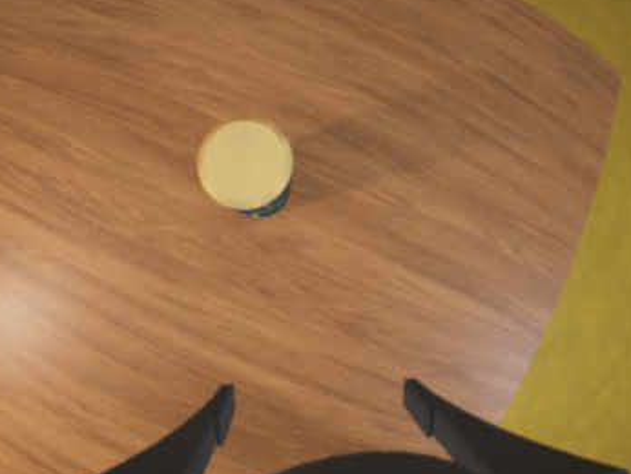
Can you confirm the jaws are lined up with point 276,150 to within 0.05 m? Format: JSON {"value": false}
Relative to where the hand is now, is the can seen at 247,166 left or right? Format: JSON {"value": "left"}
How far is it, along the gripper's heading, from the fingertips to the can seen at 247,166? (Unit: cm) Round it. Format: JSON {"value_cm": 7}
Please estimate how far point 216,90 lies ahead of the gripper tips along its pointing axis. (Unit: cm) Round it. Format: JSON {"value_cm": 20}
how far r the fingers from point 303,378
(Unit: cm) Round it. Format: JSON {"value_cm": 21}
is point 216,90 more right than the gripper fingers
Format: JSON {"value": false}
